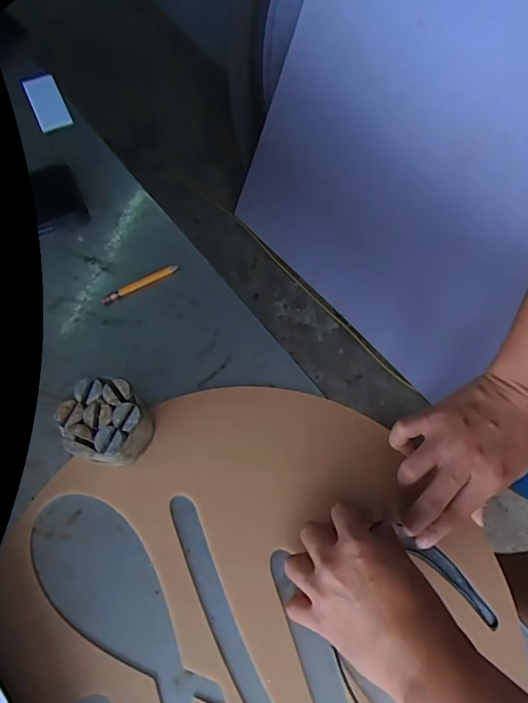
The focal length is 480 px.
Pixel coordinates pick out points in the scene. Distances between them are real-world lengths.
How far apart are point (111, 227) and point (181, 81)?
3.820 ft

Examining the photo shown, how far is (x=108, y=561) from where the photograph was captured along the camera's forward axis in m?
0.421

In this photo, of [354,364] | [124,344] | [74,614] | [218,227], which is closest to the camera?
[74,614]

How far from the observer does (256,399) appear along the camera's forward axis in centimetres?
47.6

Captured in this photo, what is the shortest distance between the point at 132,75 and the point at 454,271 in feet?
3.722

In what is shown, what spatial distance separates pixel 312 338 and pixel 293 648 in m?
0.960

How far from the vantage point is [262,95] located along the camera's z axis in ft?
4.666

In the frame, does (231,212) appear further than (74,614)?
Yes

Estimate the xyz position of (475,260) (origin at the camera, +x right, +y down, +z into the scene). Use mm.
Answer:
(517, -223, 1185)

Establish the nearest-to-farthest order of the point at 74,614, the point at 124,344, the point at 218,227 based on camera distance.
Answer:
the point at 74,614
the point at 124,344
the point at 218,227

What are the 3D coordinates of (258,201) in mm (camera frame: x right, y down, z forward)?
(-16, -432, 1393)

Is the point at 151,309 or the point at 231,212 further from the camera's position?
the point at 231,212

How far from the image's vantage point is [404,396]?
124.2 centimetres

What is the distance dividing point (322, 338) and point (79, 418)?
37.66 inches

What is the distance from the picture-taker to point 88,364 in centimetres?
48.7

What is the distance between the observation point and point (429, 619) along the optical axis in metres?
0.318

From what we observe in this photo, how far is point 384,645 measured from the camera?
319 mm

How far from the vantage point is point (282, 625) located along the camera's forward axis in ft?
1.336

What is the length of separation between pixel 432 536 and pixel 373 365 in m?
0.888

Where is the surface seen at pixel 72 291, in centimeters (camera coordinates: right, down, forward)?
(-20.6, -6.5, 52.0)

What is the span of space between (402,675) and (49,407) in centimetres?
37.1

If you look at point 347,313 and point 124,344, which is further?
point 347,313

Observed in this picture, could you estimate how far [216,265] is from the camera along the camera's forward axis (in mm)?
1388
